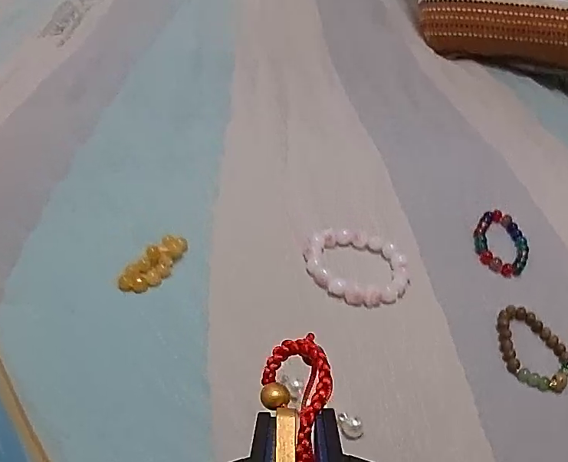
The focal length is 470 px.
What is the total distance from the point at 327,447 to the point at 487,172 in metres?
0.426

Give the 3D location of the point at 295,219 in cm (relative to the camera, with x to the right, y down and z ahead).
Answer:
(0.9, -0.9, 36.4)

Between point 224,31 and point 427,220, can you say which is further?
point 224,31

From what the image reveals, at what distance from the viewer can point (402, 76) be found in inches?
26.74

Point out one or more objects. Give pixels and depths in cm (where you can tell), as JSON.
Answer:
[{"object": "striped bedspread", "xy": [175, 136], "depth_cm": 47.5}, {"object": "red braided cord bracelet", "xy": [305, 381]}]

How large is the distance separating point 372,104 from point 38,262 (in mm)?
428

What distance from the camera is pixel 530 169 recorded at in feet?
1.553

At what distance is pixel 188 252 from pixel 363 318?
12.9cm

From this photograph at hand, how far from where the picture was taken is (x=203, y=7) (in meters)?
0.907

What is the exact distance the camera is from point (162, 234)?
1.123ft

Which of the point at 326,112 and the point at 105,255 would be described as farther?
the point at 326,112

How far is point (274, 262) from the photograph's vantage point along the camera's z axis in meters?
0.323

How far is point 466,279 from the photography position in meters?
0.322

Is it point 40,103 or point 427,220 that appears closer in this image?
point 427,220

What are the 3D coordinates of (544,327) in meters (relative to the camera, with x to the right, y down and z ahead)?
(0.181, 0.060, 0.287)

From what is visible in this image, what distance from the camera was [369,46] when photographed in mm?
777

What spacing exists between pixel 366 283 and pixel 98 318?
0.175 metres

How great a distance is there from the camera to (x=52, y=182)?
403mm
